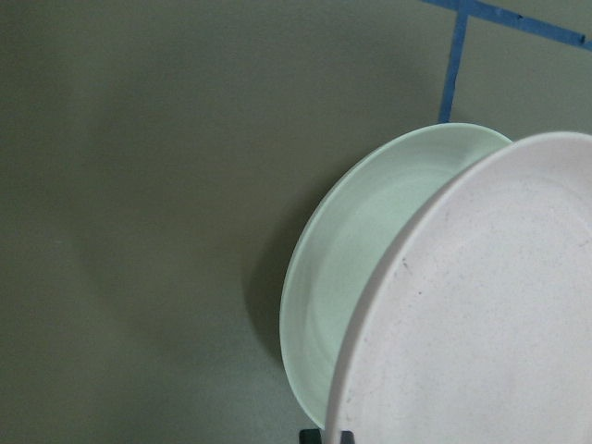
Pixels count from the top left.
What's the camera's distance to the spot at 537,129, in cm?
32.6
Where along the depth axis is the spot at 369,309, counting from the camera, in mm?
146
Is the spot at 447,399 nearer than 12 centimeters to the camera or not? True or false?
False
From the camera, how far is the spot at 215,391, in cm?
26.5
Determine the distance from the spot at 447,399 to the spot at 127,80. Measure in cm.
21.1
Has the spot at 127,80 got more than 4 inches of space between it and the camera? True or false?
True
